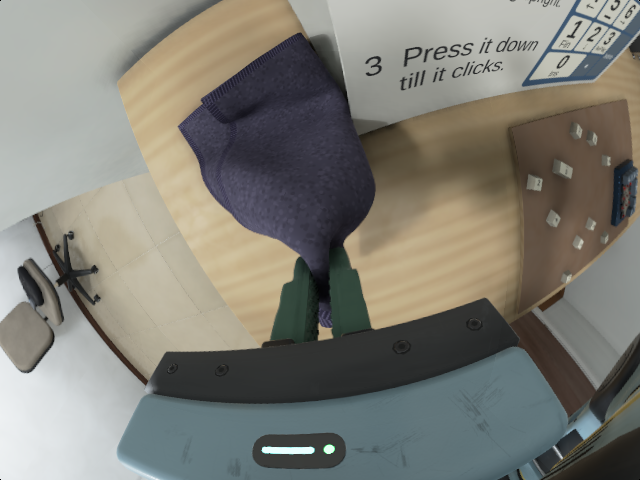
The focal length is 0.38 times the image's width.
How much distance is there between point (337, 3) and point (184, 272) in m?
1.393

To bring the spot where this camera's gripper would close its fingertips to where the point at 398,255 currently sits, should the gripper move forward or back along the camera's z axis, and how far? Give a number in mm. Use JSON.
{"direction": "forward", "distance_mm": 94}

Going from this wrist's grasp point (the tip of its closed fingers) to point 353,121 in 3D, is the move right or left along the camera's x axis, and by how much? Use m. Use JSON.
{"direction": "right", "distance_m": 0.024}

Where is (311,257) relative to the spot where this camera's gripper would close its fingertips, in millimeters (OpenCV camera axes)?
(-7, -7, -30)

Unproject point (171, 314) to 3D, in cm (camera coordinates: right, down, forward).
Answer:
(-98.1, 49.2, 132.9)

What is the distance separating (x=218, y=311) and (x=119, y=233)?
2.606 ft

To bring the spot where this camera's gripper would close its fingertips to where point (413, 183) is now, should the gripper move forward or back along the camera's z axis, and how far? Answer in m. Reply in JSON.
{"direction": "forward", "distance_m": 0.064}

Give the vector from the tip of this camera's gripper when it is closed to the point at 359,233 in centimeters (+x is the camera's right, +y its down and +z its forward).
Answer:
(3.7, -2.2, 8.5)

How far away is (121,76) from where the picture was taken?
0.176 m

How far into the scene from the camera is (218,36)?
15.8cm

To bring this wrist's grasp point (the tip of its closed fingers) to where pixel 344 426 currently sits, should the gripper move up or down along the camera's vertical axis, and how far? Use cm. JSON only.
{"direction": "down", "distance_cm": 2.1}

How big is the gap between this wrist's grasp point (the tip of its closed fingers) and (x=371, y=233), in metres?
0.100

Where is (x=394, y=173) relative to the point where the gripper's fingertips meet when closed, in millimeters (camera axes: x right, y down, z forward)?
(67, -78, 61)

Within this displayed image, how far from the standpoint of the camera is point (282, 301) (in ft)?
0.353

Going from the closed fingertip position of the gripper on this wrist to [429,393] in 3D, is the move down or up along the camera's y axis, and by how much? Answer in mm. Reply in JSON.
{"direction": "down", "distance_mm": 16}

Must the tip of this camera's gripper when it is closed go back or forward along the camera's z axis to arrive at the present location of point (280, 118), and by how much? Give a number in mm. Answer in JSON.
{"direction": "forward", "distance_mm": 31}

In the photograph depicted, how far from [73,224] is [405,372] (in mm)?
2085

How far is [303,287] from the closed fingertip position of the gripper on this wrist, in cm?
3.9

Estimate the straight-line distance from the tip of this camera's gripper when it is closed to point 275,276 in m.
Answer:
0.119

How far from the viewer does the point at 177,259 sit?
1164 mm
